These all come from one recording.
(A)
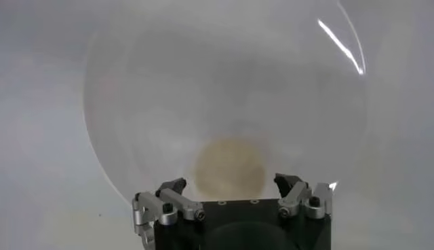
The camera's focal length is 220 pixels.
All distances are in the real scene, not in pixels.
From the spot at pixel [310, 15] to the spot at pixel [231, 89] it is 124 mm.
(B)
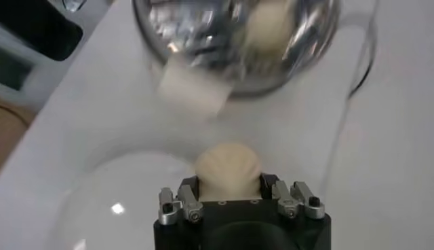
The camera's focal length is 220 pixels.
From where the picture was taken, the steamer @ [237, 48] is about 352 mm away.
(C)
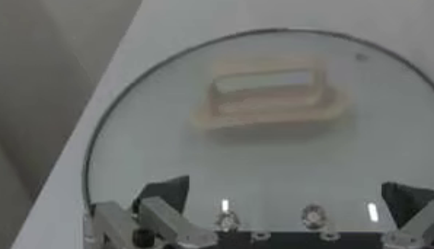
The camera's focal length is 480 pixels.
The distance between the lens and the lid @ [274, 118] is 337 mm.
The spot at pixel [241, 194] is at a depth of 330 mm.
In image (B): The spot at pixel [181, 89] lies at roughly 275 mm from the camera.
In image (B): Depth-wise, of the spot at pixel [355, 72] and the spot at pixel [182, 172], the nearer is the spot at pixel [182, 172].
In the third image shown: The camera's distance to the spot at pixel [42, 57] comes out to 805 mm.
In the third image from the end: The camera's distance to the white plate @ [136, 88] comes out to 248 mm.
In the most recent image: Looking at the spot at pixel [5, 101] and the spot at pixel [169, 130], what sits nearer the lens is the spot at pixel [169, 130].
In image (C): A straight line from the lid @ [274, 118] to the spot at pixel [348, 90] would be 91 mm long.
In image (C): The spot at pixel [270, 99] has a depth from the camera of 342 mm.
